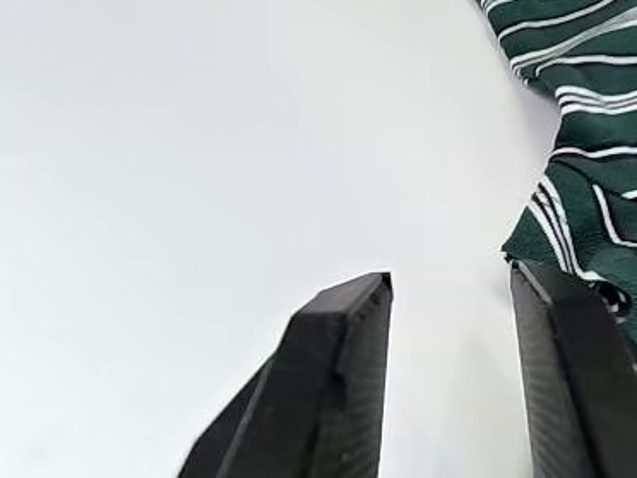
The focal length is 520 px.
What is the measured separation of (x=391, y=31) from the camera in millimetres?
232

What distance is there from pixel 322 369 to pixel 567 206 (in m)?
0.11

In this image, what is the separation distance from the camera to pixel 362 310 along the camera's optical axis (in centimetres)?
7.6

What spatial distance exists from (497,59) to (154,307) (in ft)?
0.53

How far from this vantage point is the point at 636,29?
0.612 feet

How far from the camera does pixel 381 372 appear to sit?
84 mm

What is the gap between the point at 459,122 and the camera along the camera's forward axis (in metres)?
0.19

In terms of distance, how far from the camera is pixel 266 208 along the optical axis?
0.19 meters

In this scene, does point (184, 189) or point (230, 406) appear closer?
point (230, 406)

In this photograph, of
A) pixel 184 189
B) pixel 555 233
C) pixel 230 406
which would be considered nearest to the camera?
pixel 230 406

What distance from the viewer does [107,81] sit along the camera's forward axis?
236 millimetres

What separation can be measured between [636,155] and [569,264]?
0.05 m

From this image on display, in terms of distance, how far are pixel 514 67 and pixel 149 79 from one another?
15.0 cm

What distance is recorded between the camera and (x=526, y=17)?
8.20 inches

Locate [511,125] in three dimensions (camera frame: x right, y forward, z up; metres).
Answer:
(0.072, 0.186, 0.042)

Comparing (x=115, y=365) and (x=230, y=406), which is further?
(x=115, y=365)

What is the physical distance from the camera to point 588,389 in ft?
0.18

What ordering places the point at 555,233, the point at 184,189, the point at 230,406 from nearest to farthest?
the point at 230,406 → the point at 555,233 → the point at 184,189

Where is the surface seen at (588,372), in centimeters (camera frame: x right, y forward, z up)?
(3.2, 5.8, -1.6)

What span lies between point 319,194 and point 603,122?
0.10 meters

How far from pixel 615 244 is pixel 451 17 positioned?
0.14 meters

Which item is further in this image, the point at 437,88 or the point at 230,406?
the point at 437,88

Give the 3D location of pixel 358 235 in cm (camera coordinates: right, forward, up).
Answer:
(1.4, 17.3, 0.1)
